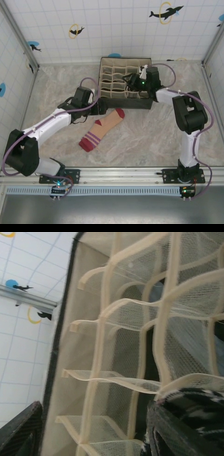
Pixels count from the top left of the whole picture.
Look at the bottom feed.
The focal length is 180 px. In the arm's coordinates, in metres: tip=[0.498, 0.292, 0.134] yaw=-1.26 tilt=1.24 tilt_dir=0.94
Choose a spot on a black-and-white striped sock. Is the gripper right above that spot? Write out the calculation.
Black-and-white striped sock: pixel (205, 411)
Spot straight below the gripper: (156, 413)
Offset right in the image ≈ 0.030 m
Offset up in the image ≈ -0.001 m
Image right, in the arm's axes = (cos(yaw), sin(yaw)) = (cos(-1.26), sin(-1.26)) = (0.306, -0.952)
Image up, in the arm's axes = (-sin(yaw), cos(yaw)) = (0.952, 0.306)
Move = offset right × image right + offset up × image up = 0.030 × (0.306, -0.952) + (-0.001) × (0.952, 0.306) = (0.008, -0.029) m
New position = tip + move = (0.498, 0.292) + (0.008, -0.029) = (0.506, 0.263) m
Length of the move = √(0.008² + (-0.029)²) = 0.030 m
Lined up (within 0.02 m)? 0.030 ≥ 0.02, so no
